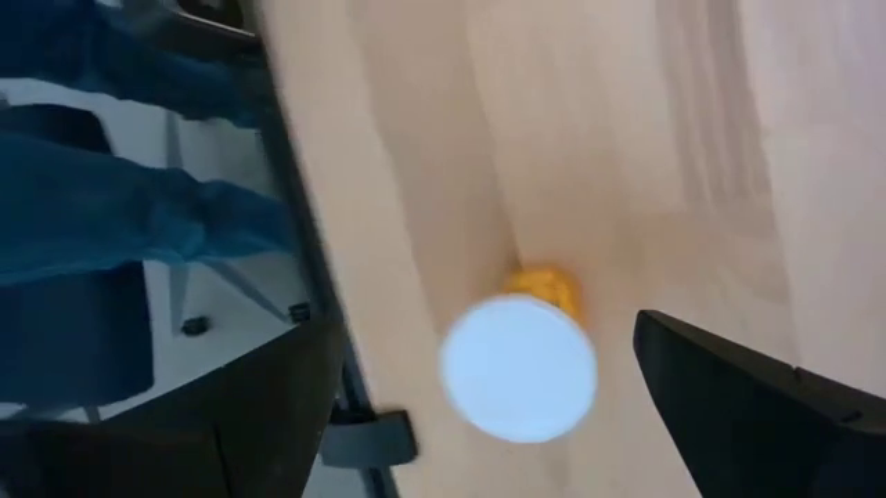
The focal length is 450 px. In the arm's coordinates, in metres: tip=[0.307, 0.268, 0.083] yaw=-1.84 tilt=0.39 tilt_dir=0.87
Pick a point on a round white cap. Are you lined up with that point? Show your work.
Round white cap: pixel (519, 363)
Spot straight below the gripper: (509, 299)
Error right in the image ≈ 0.004 m
Error up in the image ≈ -0.020 m
Image right, in the arm's axes = (cos(yaw), sin(yaw)) = (cos(-1.84), sin(-1.84)) = (-0.266, -0.964)
Image up, in the arm's axes = (-sin(yaw), cos(yaw)) = (0.964, -0.266)
Move = error right × image right + error up × image up = 0.004 × (-0.266, -0.964) + (-0.020) × (0.964, -0.266) = (-0.020, 0.001) m
Goal = tip + move = (0.307, 0.268) + (-0.020, 0.001) = (0.287, 0.269) m
Length of the move = √((-0.020)² + 0.001²) = 0.02002 m
Lined up (within 0.02 m)? 0.02002 ≥ 0.02, so no
